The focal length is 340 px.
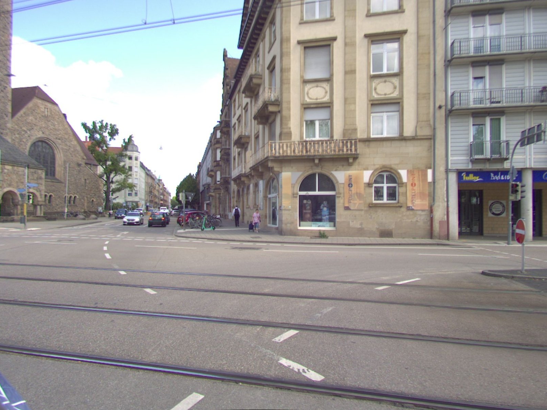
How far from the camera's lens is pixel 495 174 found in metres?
19.3

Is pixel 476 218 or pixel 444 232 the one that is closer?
pixel 444 232

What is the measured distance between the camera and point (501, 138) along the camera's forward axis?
1907 cm

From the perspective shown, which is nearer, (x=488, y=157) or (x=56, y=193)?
(x=488, y=157)

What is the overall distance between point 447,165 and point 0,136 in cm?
5194

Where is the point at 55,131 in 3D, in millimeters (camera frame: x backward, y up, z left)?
(-54716, 11813, 35700)

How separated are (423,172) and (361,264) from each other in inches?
418

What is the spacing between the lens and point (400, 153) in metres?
19.6

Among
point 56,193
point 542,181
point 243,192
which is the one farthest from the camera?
point 56,193

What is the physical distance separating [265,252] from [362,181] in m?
7.99

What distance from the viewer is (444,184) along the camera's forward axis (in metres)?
19.2

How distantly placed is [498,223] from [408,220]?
7.61m

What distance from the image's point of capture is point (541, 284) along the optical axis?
7608 millimetres

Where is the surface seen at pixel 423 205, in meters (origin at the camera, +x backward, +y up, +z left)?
(-19.38, -0.01, -8.36)

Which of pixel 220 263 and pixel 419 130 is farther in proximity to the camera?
pixel 419 130

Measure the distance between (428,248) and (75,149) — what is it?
60638 millimetres

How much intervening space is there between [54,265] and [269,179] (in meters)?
15.3

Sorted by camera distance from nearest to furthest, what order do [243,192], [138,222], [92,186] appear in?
1. [243,192]
2. [138,222]
3. [92,186]

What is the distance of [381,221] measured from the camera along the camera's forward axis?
1975cm

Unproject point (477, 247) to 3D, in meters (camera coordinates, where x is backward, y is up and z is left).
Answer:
(-17.65, -2.11, -10.30)

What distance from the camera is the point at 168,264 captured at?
35.3 ft

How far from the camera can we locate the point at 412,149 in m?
19.5

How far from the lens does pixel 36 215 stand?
141ft
